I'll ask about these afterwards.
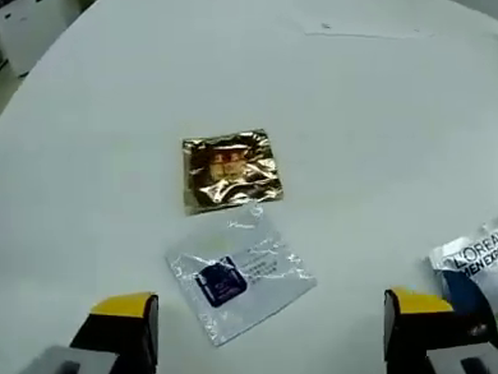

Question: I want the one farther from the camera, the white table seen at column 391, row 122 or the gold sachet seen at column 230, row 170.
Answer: the white table

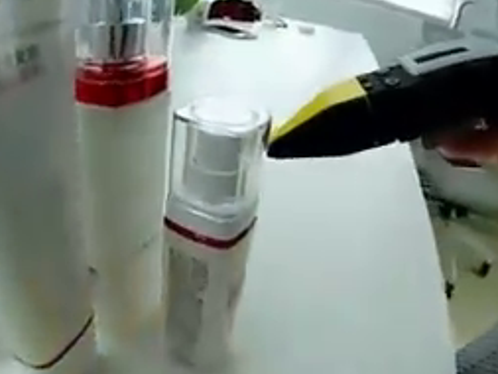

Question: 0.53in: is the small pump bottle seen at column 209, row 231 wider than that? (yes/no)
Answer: yes

